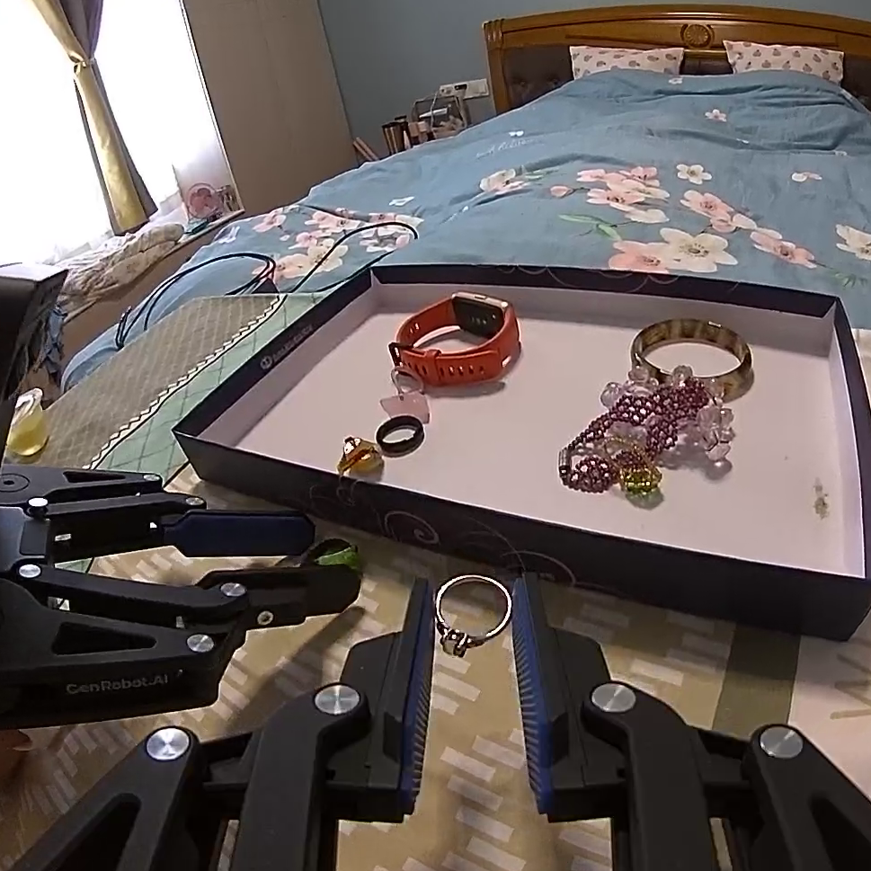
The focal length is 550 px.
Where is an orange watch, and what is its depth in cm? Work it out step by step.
Pixel: (478, 315)
Edges: (390, 349), (517, 329)
Apparent span = √((517 − 390)² + (349 − 329)²) = 129 px
True span ≈ 6.8 cm
Distance = focal length × true span ÷ apparent span = 550 × 6.8 ÷ 129 = 29.0 cm
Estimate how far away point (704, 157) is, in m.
0.825
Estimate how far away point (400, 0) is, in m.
1.935
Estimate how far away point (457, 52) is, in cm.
203.9
